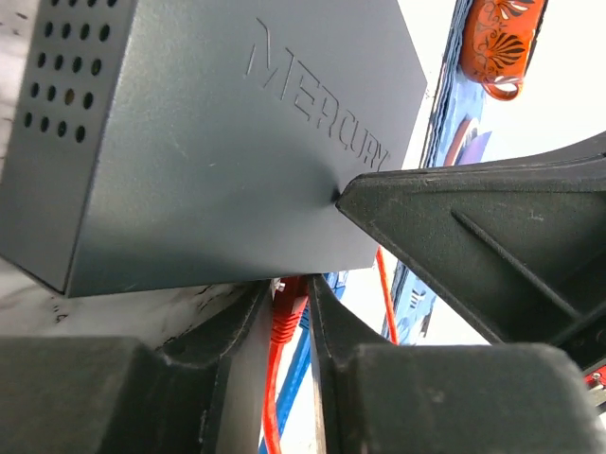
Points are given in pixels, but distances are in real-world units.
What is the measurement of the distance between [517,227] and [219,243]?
0.092 metres

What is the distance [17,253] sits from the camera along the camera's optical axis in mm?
60

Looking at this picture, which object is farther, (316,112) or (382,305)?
(382,305)

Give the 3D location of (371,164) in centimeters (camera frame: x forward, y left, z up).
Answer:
(14.6, -2.6, 2.7)

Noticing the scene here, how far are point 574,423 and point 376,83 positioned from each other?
0.121 meters

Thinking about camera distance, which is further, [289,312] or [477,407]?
[289,312]

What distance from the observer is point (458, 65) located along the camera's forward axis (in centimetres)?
32.7

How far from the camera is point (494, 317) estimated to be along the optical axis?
0.128 m

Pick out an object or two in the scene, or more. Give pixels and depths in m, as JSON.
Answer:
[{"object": "red plug", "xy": [287, 310], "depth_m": 0.144}]

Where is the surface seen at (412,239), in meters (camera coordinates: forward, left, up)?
(0.124, -0.036, -0.003)

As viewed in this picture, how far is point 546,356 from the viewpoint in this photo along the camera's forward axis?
33 millimetres

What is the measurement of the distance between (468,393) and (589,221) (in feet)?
0.358

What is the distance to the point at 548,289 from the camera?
0.380ft

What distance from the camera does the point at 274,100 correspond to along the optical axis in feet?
0.278

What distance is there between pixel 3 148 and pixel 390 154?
0.135 metres

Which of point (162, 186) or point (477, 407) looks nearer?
point (477, 407)

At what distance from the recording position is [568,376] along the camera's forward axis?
32 millimetres

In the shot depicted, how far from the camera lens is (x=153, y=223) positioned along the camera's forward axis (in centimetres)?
6.5
